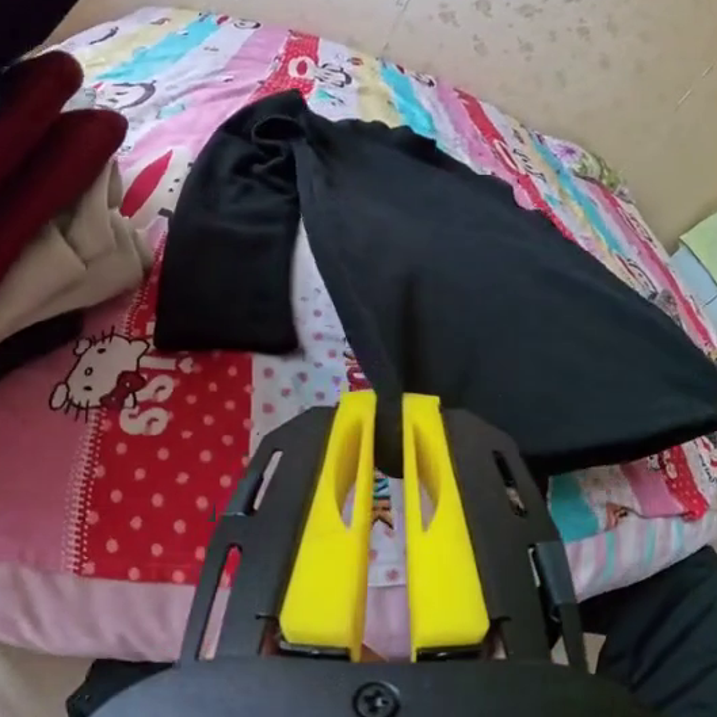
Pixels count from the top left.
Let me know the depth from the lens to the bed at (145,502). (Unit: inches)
9.2 in.
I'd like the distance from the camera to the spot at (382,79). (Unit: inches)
43.4 in.
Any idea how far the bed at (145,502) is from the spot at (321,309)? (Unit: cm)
24.3 cm.
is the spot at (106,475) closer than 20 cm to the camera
No.
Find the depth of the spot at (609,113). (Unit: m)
1.417 m.
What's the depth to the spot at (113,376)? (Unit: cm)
28.6 cm.
